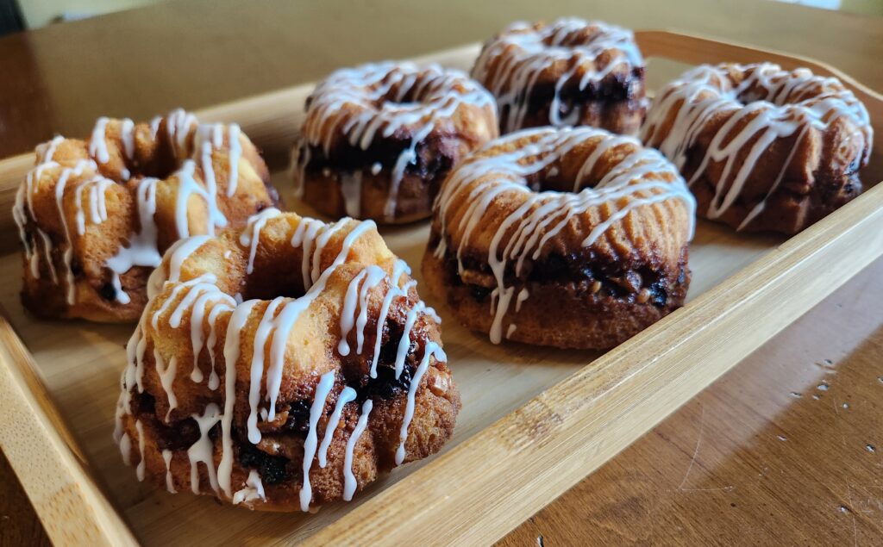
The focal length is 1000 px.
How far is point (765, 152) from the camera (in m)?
0.41
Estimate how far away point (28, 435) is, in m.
0.27
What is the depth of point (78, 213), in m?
0.36
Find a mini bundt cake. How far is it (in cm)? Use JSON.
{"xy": [282, 365], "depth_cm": 27.9}
